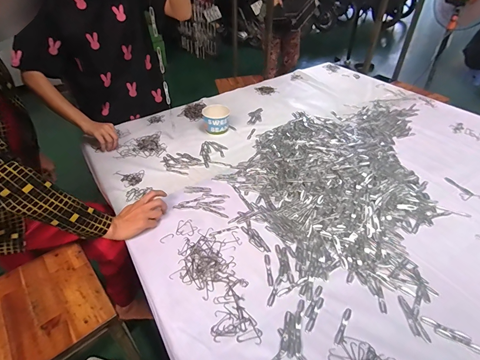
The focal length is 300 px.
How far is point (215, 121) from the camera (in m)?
0.967
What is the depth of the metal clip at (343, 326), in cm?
50.4
